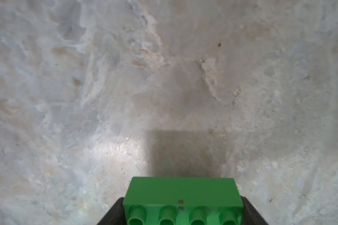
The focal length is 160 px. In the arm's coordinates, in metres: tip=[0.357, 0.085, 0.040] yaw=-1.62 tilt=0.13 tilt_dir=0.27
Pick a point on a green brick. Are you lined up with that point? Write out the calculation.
Green brick: at (181, 191)
Spot straight below the gripper: (180, 204)
Error right in the picture: about 0.000 m
Error up in the picture: about 0.014 m
Picture right, in the arm's axes = (cos(yaw), sin(yaw)) = (cos(-1.62), sin(-1.62)) = (-0.049, -0.999)
Picture up, in the arm's axes = (-sin(yaw), cos(yaw)) = (0.999, -0.049)
Move = error right * picture right + error up * picture up = 0.000 * (-0.049, -0.999) + 0.014 * (0.999, -0.049) = (0.014, -0.001) m
Goal = tip + move = (0.357, 0.085) + (0.014, -0.001) = (0.371, 0.084) m
Length of the move = sqrt(0.014^2 + (-0.001)^2) = 0.014 m
Lined up (within 0.02 m)? 0.014 < 0.02, so yes
